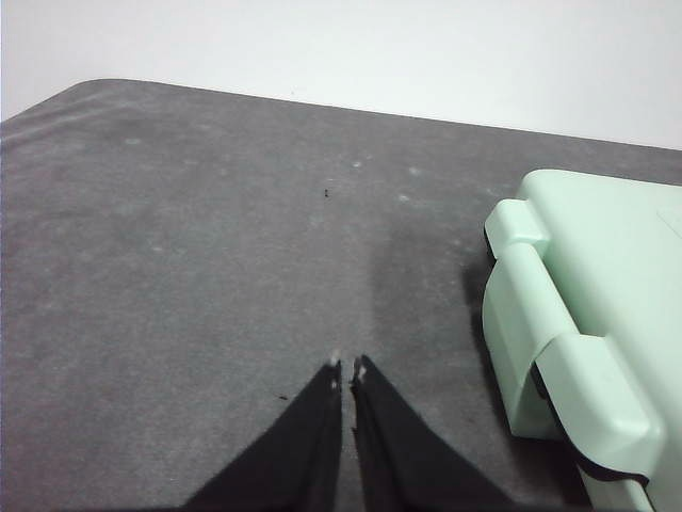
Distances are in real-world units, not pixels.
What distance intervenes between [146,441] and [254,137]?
1.314 ft

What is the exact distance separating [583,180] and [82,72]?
666mm

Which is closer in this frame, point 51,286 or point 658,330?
point 658,330

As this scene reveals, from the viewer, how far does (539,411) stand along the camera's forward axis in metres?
0.228

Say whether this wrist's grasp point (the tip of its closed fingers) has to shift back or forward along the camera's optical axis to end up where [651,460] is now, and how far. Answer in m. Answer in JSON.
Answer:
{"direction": "forward", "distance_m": 0.043}

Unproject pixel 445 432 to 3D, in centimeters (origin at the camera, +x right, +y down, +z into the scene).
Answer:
(5.0, 9.1, 25.1)

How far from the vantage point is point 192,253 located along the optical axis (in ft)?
1.164

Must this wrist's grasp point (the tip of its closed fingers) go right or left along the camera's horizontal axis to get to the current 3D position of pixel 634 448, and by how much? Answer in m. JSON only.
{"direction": "right", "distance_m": 0.096}

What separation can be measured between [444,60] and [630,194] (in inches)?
16.32

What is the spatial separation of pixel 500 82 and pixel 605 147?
0.174 meters

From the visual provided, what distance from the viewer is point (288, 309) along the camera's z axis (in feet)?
1.035

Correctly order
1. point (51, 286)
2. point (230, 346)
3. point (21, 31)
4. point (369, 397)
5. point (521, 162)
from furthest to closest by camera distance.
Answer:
point (21, 31), point (521, 162), point (51, 286), point (230, 346), point (369, 397)

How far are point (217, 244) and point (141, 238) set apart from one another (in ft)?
0.184

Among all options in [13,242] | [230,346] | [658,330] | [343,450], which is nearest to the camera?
[658,330]

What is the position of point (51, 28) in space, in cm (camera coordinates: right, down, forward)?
(-39.7, -30.5, 64.6)

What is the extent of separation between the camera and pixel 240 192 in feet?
1.448

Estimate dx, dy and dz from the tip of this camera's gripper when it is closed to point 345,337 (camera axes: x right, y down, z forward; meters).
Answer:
(-0.003, 0.021, 0.178)

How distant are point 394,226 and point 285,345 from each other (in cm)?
17.5

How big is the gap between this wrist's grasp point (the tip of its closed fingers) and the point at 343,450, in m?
0.130

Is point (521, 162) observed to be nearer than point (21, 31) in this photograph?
Yes

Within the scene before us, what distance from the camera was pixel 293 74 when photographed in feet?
2.203

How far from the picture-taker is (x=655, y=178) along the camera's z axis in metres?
0.597

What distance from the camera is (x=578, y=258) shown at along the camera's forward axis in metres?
0.246

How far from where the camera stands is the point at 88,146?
0.485 m

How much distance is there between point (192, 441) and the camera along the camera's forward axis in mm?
230

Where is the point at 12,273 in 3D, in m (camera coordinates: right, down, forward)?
(-0.218, 0.011, 0.314)

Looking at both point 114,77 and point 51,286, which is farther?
point 114,77
